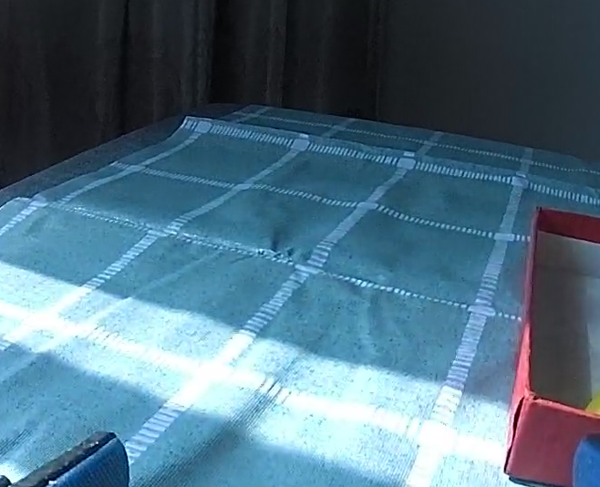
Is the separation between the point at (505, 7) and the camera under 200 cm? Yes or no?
yes
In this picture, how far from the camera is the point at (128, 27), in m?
0.835 m
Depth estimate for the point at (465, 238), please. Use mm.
397 mm
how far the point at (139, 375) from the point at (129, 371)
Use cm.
0.6 cm
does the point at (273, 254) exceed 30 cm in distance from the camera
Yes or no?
yes
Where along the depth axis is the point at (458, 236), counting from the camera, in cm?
40.0 cm
